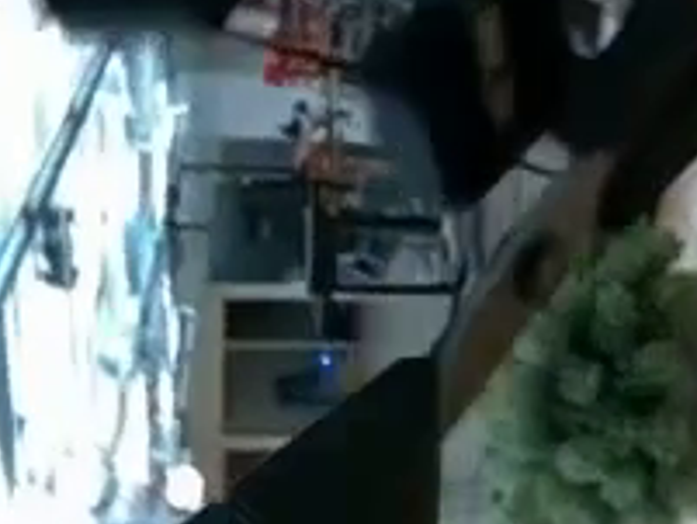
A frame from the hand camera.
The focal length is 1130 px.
Where along the depth axis is the spot at pixel (618, 258), counting from the camera?
0.47 metres
Where along the depth axis is the spot at pixel (84, 171), counting from the camera?
5.50 metres
Where along the depth axis is the spot at pixel (383, 442), counting from the camera?
0.09 metres
Where along the depth axis is the spot at pixel (410, 494), counting from the camera?
0.09 metres
